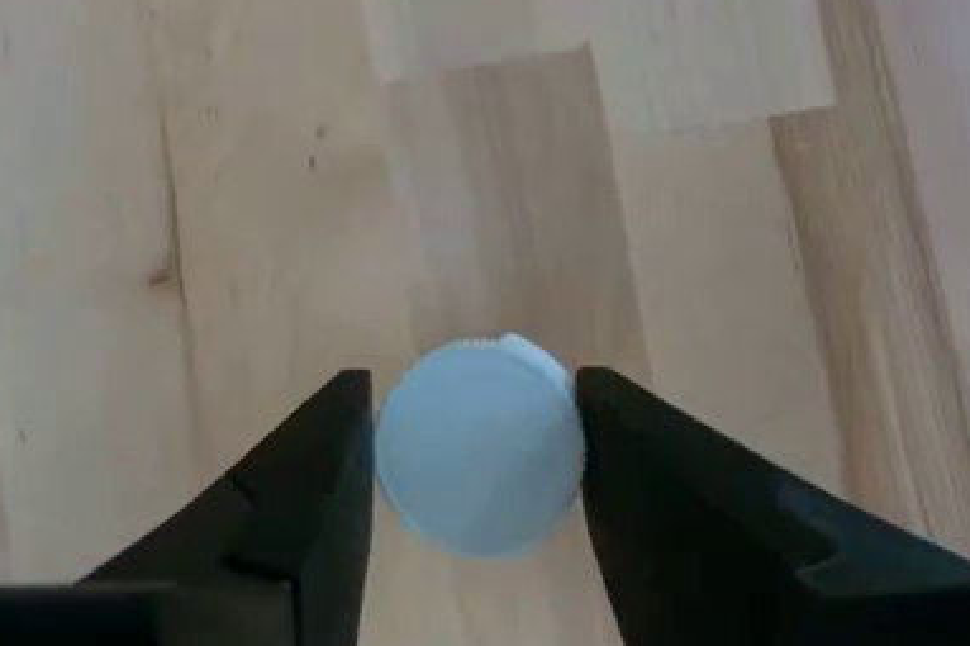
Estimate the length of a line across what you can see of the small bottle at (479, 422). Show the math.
Real span ≈ 2.6 cm
Endpoints: (479, 340), (479, 556)
Apparent span = 556 − 340 = 216 px
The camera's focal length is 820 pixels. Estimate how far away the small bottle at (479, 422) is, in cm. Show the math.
Distance from the camera = focal length × real span / apparent span = 820 × 2.6 / 216 = 9.9 cm
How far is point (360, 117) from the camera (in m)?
0.162
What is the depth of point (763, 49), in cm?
15.5
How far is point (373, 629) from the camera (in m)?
0.156
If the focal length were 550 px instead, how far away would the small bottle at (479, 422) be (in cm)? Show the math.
Distance from the camera = focal length × real span / apparent span = 550 × 2.6 / 216 = 6.6 cm
